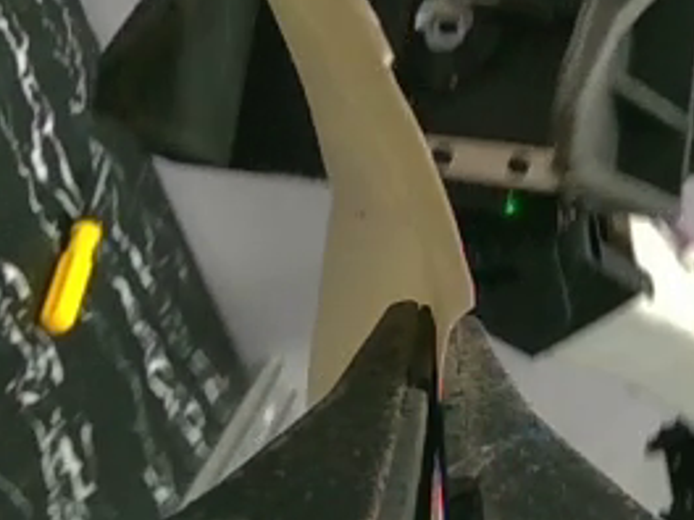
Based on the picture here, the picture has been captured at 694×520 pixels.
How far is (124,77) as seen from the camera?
220 mm

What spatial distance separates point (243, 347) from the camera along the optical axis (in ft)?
3.129

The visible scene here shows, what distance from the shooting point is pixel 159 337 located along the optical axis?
83.3 cm

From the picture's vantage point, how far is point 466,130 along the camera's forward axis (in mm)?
303

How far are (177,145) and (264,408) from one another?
0.719 metres

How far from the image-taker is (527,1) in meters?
0.287

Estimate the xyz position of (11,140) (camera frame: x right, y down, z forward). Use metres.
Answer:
(-0.207, -0.076, 0.725)

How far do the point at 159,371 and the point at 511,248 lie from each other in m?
0.482

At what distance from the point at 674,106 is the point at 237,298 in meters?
0.708

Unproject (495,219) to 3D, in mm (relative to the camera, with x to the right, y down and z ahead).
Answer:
(50, -14, 380)

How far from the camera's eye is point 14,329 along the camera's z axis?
2.240 ft

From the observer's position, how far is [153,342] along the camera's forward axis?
821mm

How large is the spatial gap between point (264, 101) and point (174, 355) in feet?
1.882

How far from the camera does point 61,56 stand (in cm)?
80.6

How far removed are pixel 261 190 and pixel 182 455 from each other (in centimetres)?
21.7

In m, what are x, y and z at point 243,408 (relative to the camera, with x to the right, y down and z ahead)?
(-0.080, 0.116, 0.922)

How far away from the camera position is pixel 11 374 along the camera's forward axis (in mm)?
669
